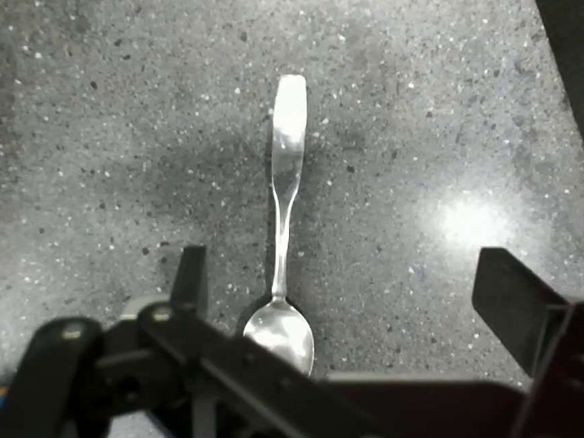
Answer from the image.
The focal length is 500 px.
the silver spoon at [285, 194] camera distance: 0.240m
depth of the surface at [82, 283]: 0.268m
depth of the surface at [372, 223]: 0.253m
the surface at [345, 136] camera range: 0.239m
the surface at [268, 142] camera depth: 0.241m
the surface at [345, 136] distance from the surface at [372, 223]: 0.046m
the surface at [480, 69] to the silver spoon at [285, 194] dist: 0.103m
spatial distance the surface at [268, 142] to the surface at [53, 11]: 0.118m
